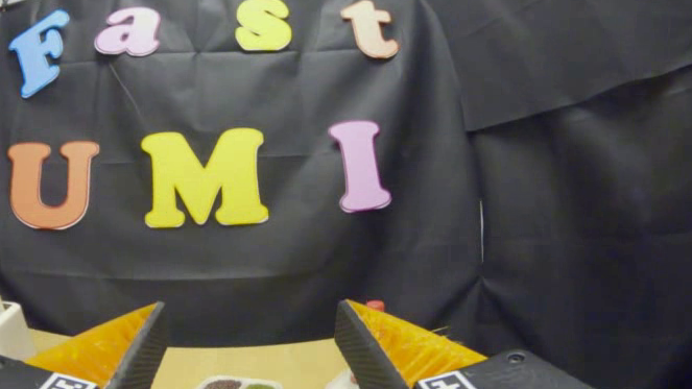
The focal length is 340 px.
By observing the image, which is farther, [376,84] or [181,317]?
[376,84]

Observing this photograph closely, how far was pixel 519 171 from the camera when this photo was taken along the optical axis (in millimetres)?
923

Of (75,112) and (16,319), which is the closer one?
(16,319)

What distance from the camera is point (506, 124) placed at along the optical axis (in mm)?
943

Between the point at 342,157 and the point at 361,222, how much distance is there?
230 millimetres

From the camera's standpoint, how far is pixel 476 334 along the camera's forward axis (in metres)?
1.040

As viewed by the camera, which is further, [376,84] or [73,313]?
[376,84]

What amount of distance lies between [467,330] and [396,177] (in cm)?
67.4

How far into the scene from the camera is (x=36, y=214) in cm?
65.8

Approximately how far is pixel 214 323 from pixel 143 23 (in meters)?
1.147

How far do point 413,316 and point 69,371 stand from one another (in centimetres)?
109.7

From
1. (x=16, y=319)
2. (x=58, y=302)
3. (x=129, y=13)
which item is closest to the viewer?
(x=16, y=319)

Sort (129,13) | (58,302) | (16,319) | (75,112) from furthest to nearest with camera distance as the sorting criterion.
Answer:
1. (129,13)
2. (75,112)
3. (58,302)
4. (16,319)

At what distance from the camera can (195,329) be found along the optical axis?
31.45 inches

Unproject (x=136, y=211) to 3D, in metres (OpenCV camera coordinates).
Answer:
(-0.563, 0.066, 0.790)

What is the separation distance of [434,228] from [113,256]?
96.0 centimetres

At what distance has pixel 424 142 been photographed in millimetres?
1082

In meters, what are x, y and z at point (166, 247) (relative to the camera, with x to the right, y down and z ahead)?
(-0.471, 0.177, 0.806)

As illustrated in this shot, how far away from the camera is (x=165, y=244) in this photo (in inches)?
31.74

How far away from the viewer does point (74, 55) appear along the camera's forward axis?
75.1 centimetres

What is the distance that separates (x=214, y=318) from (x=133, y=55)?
38.20 inches

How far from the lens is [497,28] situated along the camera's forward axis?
35.02 inches

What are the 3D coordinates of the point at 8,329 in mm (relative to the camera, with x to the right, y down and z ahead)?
(-565, 321, 318)
